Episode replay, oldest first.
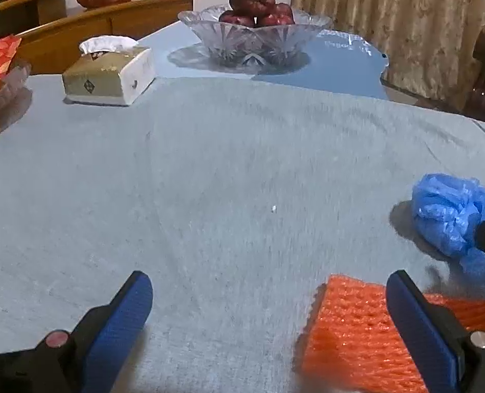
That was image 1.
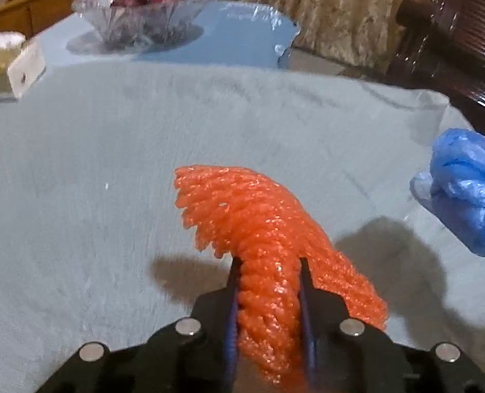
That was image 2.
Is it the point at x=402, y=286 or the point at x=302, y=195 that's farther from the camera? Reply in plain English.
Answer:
Ranking the point at x=402, y=286 and the point at x=302, y=195 by depth, the farther comes out as the point at x=302, y=195.
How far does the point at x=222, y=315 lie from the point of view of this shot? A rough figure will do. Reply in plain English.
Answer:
The range from the camera to the point at x=222, y=315 is 9 centimeters.
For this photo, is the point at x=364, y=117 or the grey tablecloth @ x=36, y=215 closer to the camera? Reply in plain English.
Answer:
The nearer to the camera, of the point at x=364, y=117 and the grey tablecloth @ x=36, y=215, is the grey tablecloth @ x=36, y=215.
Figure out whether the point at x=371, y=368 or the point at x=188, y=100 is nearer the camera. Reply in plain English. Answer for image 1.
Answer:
In the comparison between the point at x=188, y=100 and the point at x=371, y=368, the closer to the camera is the point at x=371, y=368.
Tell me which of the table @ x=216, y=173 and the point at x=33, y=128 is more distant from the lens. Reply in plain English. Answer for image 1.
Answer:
Out of the table @ x=216, y=173 and the point at x=33, y=128, the one further from the camera is the point at x=33, y=128.
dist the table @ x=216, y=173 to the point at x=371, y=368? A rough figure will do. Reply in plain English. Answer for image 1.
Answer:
The table @ x=216, y=173 and the point at x=371, y=368 sit about 20 centimeters from each other.
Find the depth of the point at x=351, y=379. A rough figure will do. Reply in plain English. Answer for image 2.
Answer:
From the look of it, the point at x=351, y=379 is 6 centimeters from the camera.
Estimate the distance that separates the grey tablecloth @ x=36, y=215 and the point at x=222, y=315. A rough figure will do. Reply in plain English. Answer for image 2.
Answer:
The distance separating the grey tablecloth @ x=36, y=215 and the point at x=222, y=315 is roughly 20 centimeters.
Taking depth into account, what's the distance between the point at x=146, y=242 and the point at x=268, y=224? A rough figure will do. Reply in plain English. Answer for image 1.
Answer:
The 3D distance between the point at x=146, y=242 and the point at x=268, y=224 comes to 9 centimeters.
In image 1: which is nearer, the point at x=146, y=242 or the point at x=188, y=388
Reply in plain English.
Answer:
Of the point at x=146, y=242 and the point at x=188, y=388, the lower depth value goes to the point at x=188, y=388.
